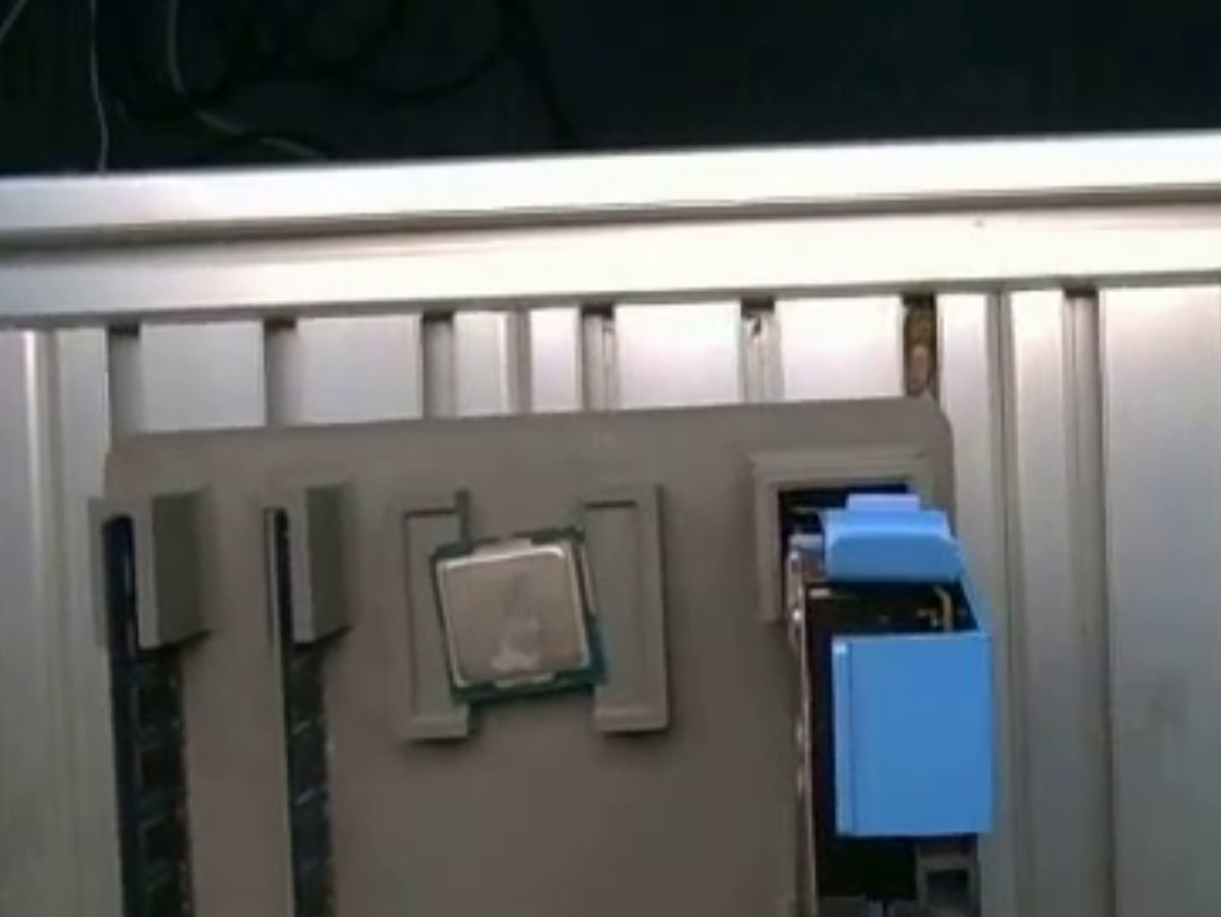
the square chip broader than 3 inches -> no
